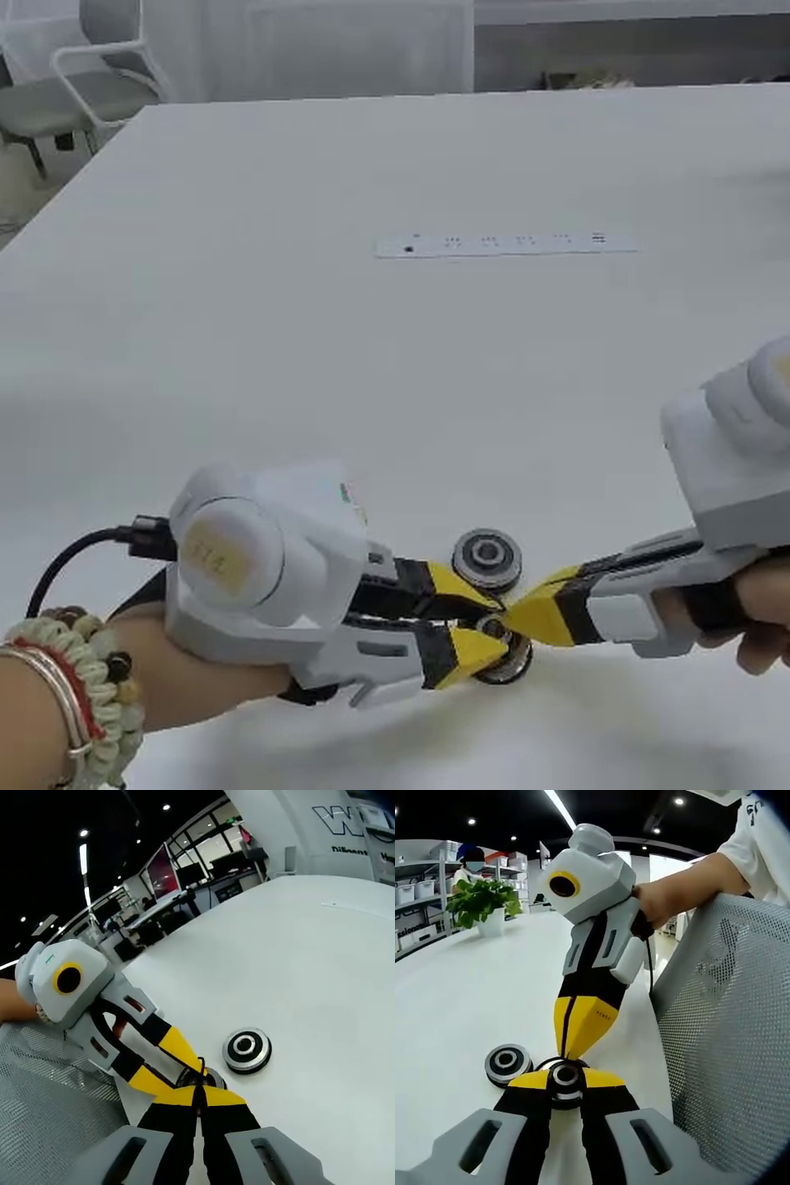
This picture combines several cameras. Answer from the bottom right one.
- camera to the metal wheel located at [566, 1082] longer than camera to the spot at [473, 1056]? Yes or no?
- No
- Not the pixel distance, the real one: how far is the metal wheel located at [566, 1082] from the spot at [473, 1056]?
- 109 mm
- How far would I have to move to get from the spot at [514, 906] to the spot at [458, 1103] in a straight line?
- 754 mm
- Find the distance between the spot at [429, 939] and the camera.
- 1435 mm
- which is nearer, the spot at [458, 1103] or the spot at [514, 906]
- The spot at [458, 1103]
